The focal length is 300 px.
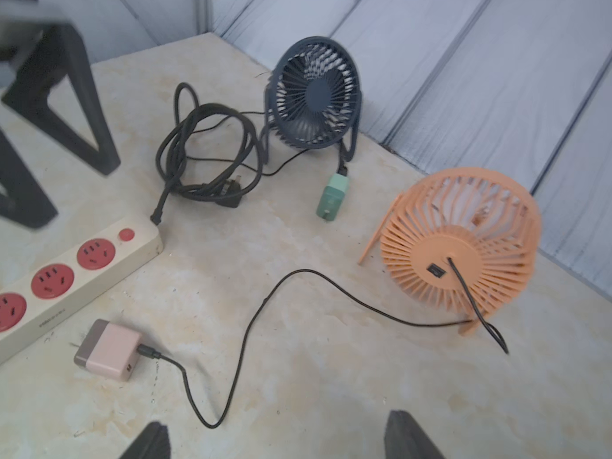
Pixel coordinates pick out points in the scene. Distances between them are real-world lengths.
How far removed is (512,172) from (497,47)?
0.15 meters

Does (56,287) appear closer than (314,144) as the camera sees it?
Yes

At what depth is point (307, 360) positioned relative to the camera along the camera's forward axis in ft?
0.96

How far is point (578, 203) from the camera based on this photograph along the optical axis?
44.3 centimetres

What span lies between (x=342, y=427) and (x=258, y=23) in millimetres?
645

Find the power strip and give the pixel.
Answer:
(21,304)

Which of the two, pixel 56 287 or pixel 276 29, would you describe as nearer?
pixel 56 287

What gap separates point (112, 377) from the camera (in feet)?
0.75

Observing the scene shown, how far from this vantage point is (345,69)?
1.399 feet

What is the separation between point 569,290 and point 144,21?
80.4 cm

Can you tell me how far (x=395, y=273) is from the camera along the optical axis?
0.34m

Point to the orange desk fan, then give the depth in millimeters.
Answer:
(459, 250), 288 millimeters

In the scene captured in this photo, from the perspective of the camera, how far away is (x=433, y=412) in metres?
0.29

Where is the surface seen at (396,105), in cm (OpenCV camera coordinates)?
(13.8, -18.0, 52.0)

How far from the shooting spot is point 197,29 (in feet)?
2.17

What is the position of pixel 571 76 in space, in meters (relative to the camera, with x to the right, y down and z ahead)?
(0.288, -0.156, 0.399)

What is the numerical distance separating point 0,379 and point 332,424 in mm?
300

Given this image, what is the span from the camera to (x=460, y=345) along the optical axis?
0.34 metres

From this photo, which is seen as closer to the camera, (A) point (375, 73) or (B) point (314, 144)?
(B) point (314, 144)
